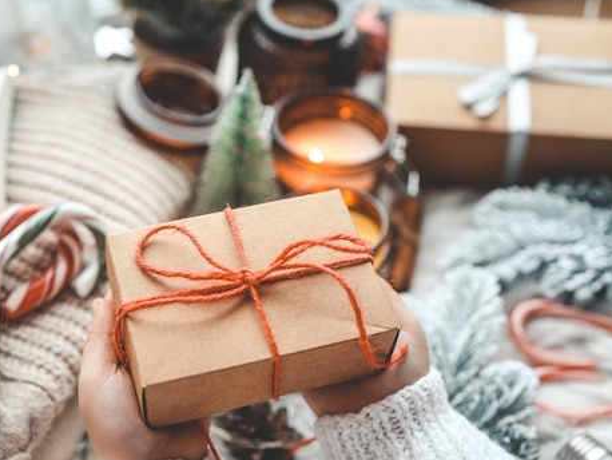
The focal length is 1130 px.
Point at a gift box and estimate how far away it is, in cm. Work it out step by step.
Pixel: (231, 326)
Edge pixels: (119, 326), (381, 286)
Size in the image = √((381 - 119)² + (326 - 286)²) = 265 px
Real size ≈ 13.3 cm
Distance = focal length · real size / size in the image = 1130 · 13.3 / 265 = 56.7 cm
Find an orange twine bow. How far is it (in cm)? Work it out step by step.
Pixel: (251, 282)
Edge pixels: (166, 223), (382, 368)
Size in the image = √((382 - 166)² + (368 - 223)²) = 260 px
Real size ≈ 13.1 cm
Distance = focal length · real size / size in the image = 1130 · 13.1 / 260 = 56.9 cm
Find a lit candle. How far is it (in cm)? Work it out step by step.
Pixel: (330, 141)
Edge pixels: (271, 134), (390, 146)
Size in the image = √((390 - 271)² + (146 - 134)²) = 120 px
Real size ≈ 8.6 cm
Distance = focal length · real size / size in the image = 1130 · 8.6 / 120 = 81.0 cm
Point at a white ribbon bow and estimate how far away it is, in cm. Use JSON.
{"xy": [553, 72], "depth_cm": 85.1}
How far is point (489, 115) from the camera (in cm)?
83.3
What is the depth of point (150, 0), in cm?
83.8
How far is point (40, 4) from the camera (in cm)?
86.3
